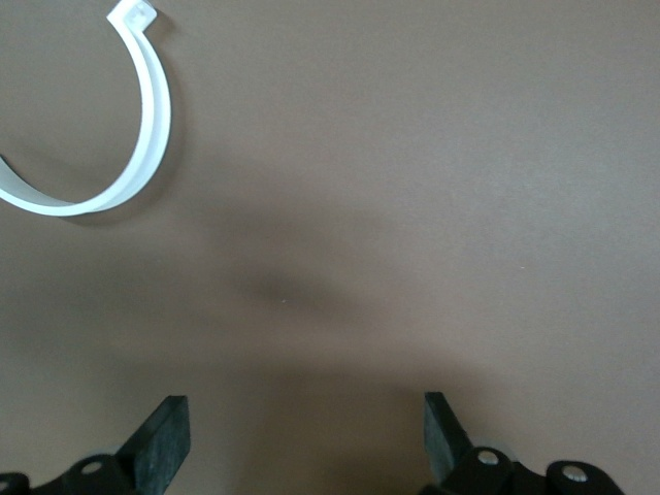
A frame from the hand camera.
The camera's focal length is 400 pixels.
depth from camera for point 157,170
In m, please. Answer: 0.296 meters
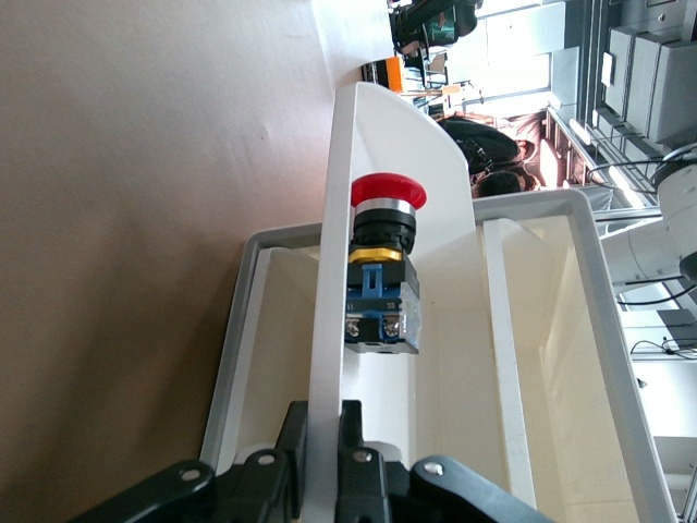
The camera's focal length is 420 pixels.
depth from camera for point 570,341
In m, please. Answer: 0.397 meters
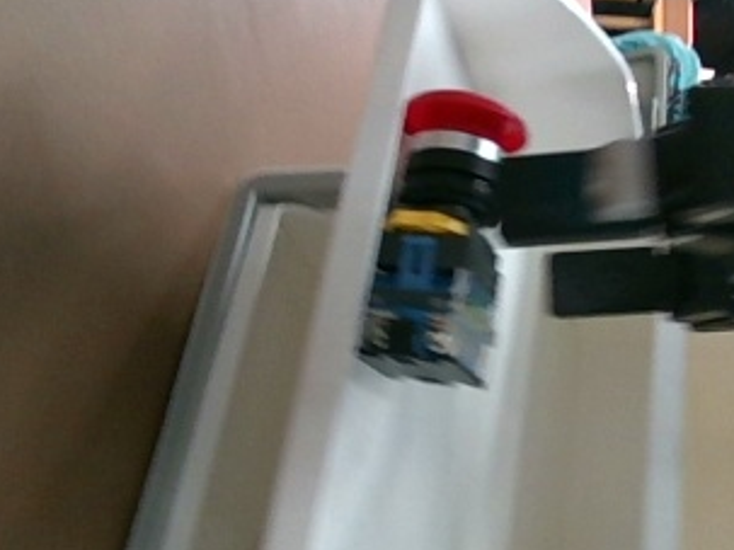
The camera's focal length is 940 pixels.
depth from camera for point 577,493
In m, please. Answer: 0.373 meters
